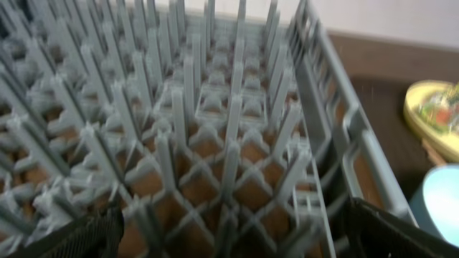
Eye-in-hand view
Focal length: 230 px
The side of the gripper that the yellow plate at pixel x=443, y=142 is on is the right.
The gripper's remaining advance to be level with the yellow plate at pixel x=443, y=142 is 20.2 cm.
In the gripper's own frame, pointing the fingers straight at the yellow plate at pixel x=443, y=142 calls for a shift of 28.7 cm right and 8.0 cm down.
